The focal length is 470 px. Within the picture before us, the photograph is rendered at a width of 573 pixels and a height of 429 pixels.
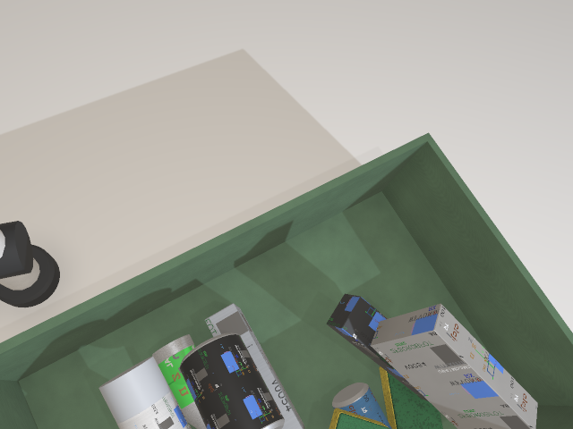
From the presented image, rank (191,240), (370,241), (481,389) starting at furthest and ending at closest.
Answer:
(370,241), (191,240), (481,389)

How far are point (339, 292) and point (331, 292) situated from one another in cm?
1.2

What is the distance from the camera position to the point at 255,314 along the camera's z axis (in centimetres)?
67.0

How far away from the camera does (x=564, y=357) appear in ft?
1.897

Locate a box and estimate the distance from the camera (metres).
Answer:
[454, 371], 0.512 metres

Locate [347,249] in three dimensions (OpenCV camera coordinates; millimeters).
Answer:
(95, 55, 730)

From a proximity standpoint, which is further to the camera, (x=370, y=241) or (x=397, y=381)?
(x=370, y=241)

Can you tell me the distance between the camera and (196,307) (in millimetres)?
659

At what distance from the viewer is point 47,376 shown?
59.6 cm

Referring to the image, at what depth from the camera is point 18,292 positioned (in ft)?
1.953

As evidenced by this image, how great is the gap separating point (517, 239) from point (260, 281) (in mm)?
441

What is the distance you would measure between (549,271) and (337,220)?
36.7 cm

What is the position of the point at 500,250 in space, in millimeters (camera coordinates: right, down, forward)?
(269, 46, 594)

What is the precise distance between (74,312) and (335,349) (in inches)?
14.08

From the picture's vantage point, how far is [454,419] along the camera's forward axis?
0.572 meters

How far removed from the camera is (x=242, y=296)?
2.217 ft

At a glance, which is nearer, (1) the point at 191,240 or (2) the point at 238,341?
(2) the point at 238,341

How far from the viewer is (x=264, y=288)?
68.6cm
